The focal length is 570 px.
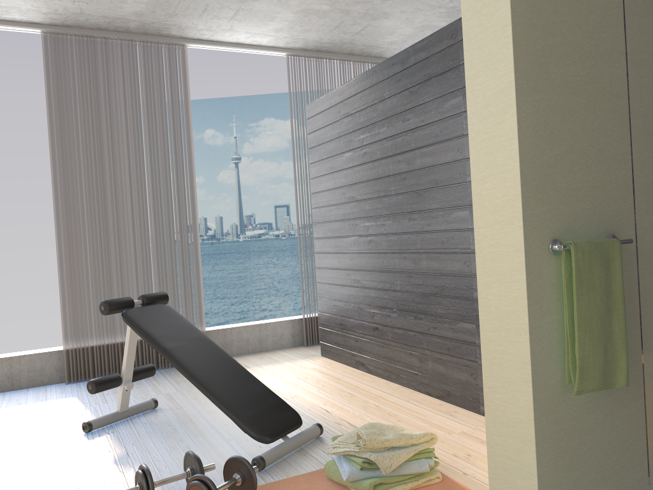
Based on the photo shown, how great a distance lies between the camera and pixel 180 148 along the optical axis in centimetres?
479

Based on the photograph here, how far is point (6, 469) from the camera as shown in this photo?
272 centimetres

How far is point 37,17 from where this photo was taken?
4176mm

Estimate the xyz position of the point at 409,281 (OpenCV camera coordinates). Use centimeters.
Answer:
(53, 23, 360)

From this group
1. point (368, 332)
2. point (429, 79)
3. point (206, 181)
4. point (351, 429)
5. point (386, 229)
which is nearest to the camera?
point (351, 429)

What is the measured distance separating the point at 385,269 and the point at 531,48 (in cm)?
238

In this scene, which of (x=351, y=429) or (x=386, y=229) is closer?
(x=351, y=429)

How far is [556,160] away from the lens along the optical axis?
63.7 inches

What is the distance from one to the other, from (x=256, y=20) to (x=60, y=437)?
10.8 feet

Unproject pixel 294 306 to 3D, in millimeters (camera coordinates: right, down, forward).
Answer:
(-1913, 3730, 34276)

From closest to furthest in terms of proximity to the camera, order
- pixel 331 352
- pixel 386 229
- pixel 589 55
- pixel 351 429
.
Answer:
1. pixel 589 55
2. pixel 351 429
3. pixel 386 229
4. pixel 331 352

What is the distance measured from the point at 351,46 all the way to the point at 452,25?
2.31 m

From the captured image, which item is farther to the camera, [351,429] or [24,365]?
[24,365]

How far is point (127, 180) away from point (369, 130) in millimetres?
2053

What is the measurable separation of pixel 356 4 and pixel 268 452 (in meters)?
3.30

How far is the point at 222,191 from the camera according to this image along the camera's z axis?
113 feet

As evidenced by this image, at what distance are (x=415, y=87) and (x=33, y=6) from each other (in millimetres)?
2756

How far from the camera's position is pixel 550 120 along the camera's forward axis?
161cm

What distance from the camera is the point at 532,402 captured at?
1.56 meters

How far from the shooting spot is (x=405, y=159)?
11.6ft

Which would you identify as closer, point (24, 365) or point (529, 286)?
point (529, 286)

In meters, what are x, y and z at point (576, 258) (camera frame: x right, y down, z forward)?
(0.69, 0.04, 1.56)

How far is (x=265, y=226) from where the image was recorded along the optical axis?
34284 mm
